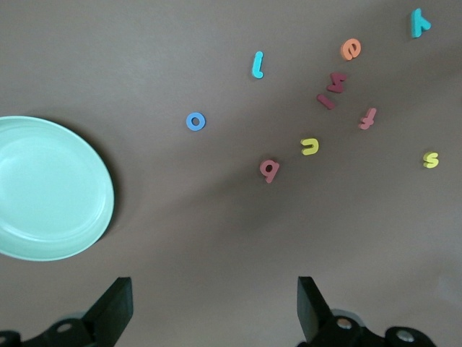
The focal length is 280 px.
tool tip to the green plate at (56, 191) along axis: 0.22 m
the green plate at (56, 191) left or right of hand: left
